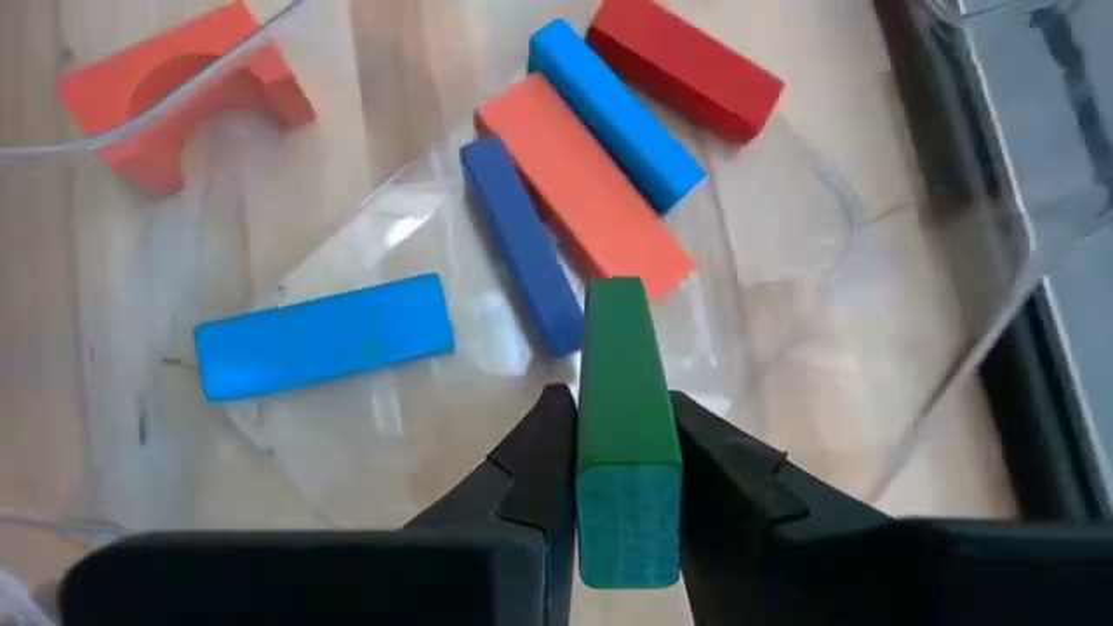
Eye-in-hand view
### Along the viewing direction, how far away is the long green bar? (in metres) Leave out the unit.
0.086

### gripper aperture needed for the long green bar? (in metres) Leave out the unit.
0.014

